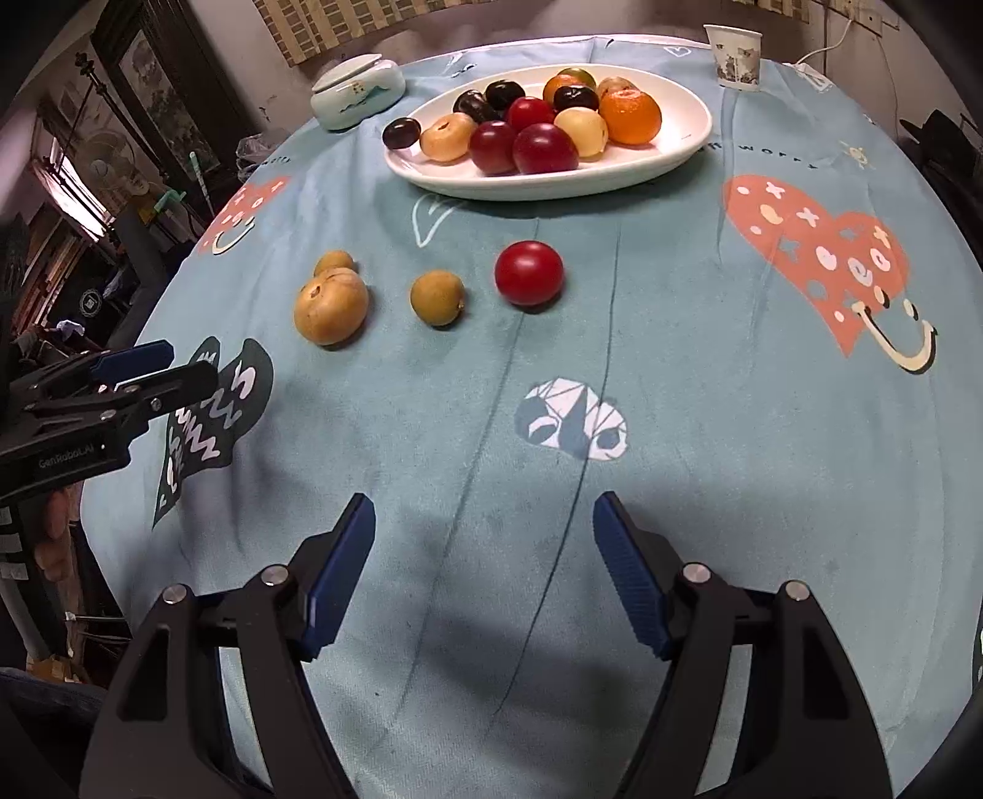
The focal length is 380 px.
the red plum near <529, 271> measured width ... 3.2 cm
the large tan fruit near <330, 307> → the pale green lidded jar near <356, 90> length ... 38.4 cm
